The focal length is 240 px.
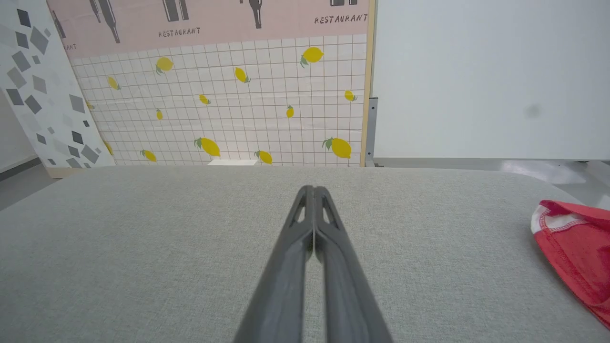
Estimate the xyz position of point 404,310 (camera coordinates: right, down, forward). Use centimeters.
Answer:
(8.9, 12.4, 20.6)

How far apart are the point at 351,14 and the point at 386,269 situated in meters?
0.798

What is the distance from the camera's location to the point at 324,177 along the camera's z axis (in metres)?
0.427

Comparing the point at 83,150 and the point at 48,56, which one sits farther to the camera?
the point at 83,150

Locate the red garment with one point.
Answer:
(574,247)

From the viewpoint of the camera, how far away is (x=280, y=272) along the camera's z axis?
0.213ft

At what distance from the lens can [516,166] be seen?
1051mm

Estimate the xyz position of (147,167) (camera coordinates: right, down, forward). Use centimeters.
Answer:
(-36.4, -0.8, 54.0)

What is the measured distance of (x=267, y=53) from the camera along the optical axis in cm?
84.6

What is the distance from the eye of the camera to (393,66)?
37.46 inches

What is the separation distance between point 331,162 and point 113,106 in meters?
1.018

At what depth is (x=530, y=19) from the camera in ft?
2.628

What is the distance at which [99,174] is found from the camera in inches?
20.88

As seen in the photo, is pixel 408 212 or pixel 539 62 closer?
pixel 408 212

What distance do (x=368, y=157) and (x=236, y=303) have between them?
977 millimetres

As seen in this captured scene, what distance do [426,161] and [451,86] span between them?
1.114ft

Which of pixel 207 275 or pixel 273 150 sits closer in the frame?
pixel 207 275

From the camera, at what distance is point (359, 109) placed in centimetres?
88.1
